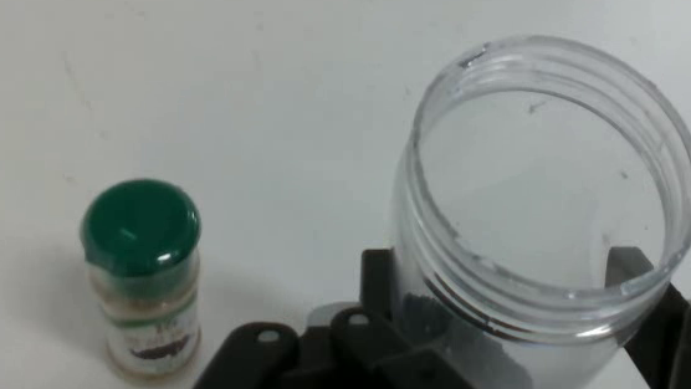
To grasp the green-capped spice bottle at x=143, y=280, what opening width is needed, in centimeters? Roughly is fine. 4 cm
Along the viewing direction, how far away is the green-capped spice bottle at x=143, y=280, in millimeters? 244 mm
